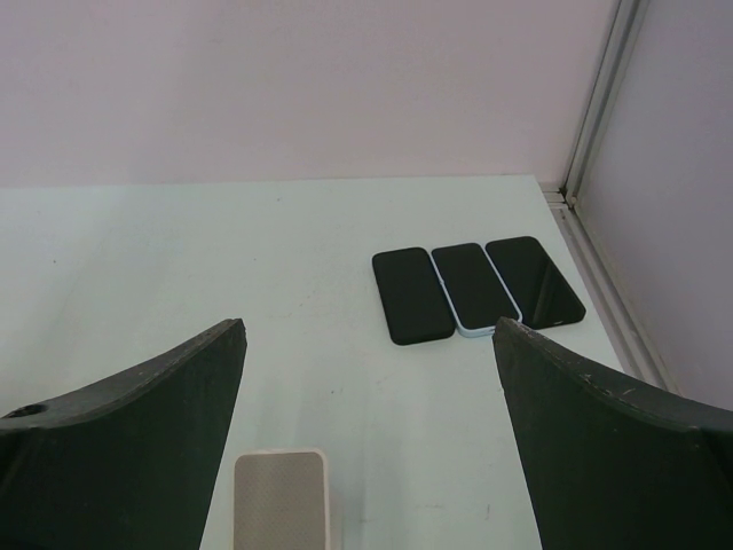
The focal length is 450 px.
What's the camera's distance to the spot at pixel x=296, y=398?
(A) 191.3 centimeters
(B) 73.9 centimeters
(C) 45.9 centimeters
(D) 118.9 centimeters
C
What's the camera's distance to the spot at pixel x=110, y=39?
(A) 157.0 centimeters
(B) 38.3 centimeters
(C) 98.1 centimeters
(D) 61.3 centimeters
D
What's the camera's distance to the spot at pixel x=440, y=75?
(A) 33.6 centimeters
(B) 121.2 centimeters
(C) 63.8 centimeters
C
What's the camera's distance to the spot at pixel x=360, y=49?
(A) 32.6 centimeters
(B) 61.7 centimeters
B
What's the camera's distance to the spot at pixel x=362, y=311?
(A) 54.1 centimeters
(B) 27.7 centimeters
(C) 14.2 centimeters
A
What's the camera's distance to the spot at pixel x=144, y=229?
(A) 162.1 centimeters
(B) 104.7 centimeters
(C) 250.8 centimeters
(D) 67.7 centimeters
D
